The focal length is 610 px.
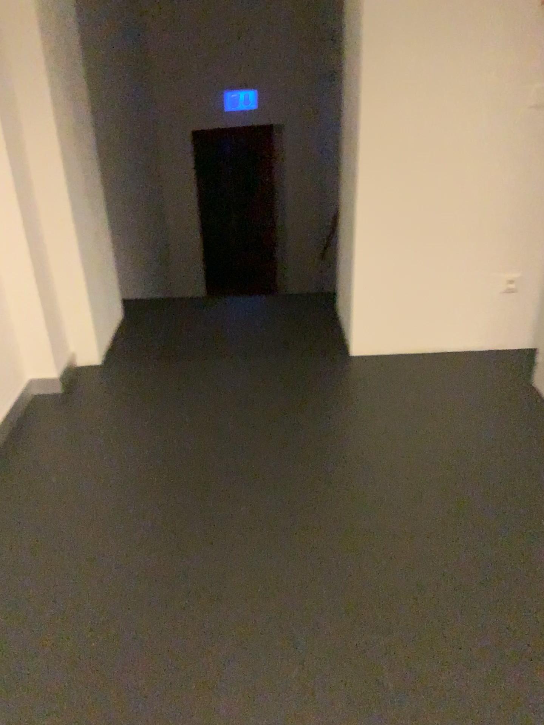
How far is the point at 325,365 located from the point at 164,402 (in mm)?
775

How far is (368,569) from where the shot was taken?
69.1 inches

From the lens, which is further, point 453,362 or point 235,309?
point 235,309

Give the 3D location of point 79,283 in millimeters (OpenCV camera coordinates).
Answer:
(-880, -328, 2789)

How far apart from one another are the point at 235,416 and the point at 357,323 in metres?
0.79

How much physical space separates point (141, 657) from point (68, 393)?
1.41 meters

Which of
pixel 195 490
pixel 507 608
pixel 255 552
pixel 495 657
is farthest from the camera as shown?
pixel 195 490

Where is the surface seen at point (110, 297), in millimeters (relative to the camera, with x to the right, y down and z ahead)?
(-862, -308, 3264)

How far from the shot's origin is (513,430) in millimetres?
2357

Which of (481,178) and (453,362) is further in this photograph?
(453,362)

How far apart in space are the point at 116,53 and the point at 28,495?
132 inches

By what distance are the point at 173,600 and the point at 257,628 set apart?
10.1 inches

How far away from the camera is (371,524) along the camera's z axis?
6.30 feet

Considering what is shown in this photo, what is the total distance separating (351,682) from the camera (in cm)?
144

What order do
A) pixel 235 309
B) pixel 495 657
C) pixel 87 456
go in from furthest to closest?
pixel 235 309 > pixel 87 456 > pixel 495 657

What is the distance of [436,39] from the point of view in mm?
2344

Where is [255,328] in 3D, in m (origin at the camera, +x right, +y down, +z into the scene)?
(-0.08, -0.14, 3.26)

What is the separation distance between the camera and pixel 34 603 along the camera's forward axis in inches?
66.1

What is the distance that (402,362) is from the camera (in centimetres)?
288

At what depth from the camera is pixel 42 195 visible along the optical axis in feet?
8.26

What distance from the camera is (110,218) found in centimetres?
421

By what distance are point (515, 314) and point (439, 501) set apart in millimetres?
1265

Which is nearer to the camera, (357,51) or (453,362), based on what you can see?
(357,51)
